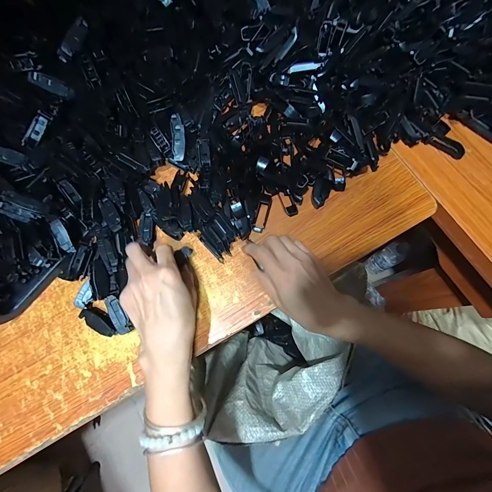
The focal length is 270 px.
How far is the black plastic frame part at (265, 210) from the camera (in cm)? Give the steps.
Edge pixels: (268, 194), (256, 232)
True size ≈ 5.4 cm
Size in the image = √((268 − 256)² + (232 − 194)²) = 40 px
Depth = focal length × true size / size in the image = 270 × 5.4 / 40 = 36.5 cm
